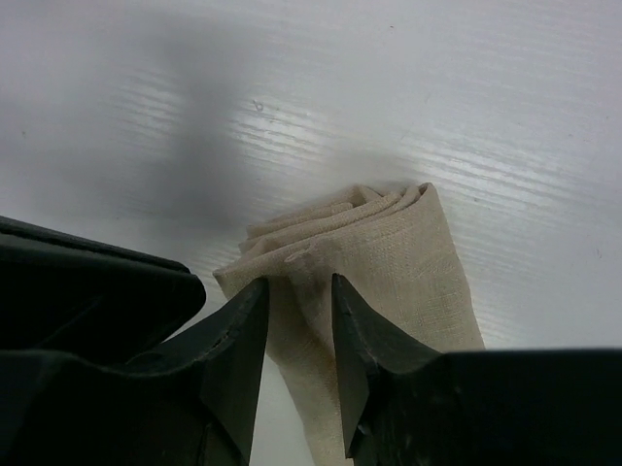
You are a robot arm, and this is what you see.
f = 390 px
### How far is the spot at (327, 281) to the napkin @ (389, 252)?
3 cm

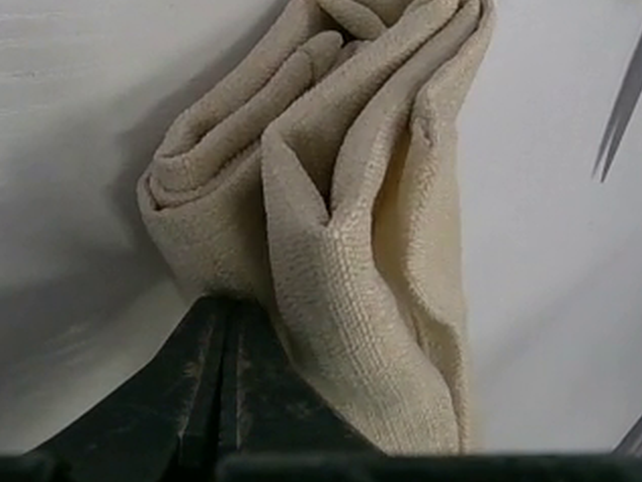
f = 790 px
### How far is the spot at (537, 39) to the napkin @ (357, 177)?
17 cm

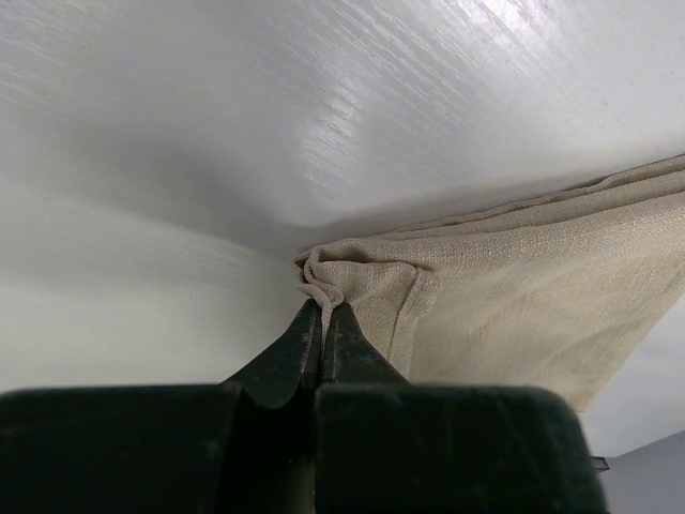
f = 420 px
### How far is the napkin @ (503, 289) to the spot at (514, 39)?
11 cm

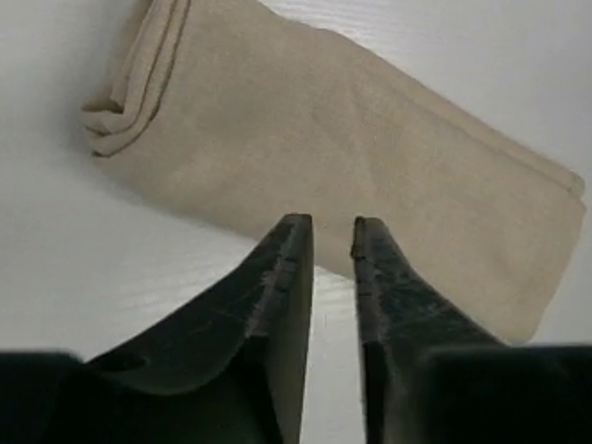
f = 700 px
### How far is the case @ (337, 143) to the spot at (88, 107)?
10 cm

